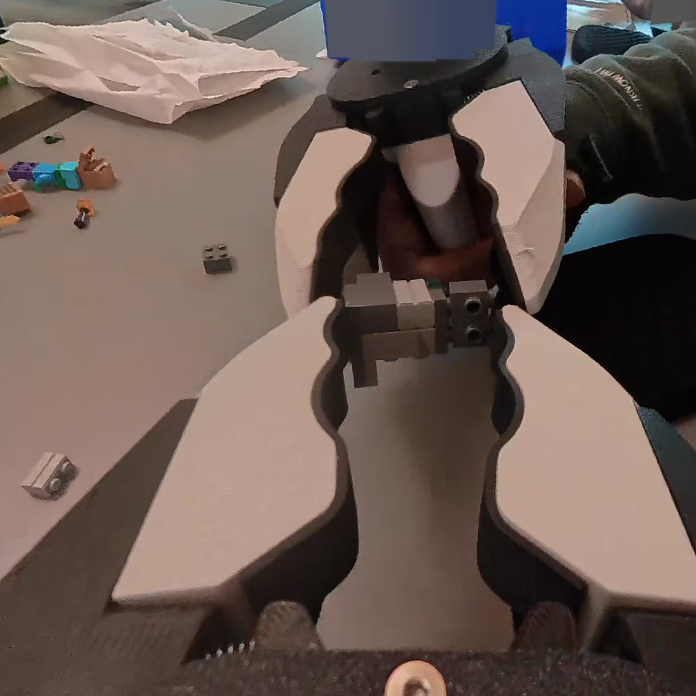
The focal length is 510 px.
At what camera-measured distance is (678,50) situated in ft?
0.955

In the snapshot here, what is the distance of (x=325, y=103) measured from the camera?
210mm

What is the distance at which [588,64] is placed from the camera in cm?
29.9

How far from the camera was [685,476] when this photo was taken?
0.234 ft

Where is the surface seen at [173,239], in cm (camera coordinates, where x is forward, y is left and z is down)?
(36.5, 11.4, -7.3)

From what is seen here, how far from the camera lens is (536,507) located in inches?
2.73

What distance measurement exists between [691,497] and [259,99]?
1.832ft

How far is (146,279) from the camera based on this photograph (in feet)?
1.106

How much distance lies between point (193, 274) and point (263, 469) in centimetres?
27.9

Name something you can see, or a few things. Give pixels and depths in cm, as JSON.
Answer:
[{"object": "light grey brick", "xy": [48, 475], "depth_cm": 23.5}, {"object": "small grey brick assembly", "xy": [412, 324], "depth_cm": 13.0}]

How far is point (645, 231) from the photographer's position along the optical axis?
365mm

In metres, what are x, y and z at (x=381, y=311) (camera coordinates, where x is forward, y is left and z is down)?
(0.128, -0.009, -0.009)

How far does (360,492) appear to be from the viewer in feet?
0.752
